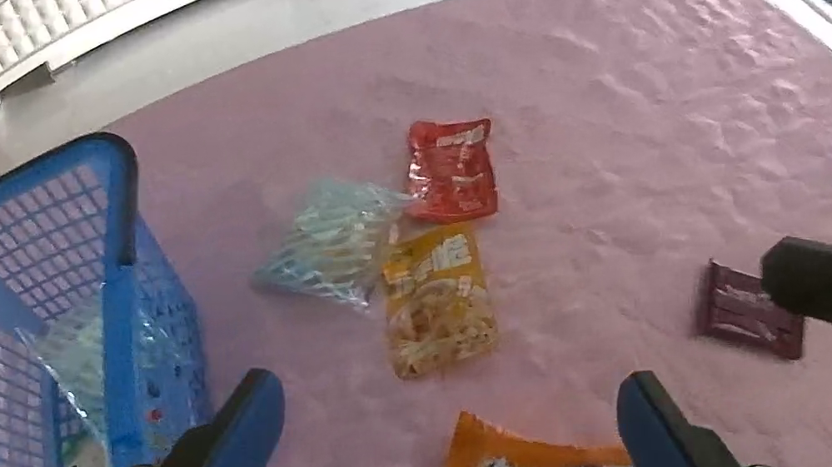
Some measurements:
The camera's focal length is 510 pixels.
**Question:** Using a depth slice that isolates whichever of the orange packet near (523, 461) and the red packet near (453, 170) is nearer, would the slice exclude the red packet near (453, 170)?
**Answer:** yes

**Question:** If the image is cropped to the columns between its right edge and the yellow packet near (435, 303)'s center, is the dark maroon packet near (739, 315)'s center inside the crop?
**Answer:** yes

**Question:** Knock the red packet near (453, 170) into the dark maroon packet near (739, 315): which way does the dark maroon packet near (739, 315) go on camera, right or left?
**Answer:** right

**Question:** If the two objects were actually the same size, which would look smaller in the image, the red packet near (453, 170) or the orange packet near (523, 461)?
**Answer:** the red packet

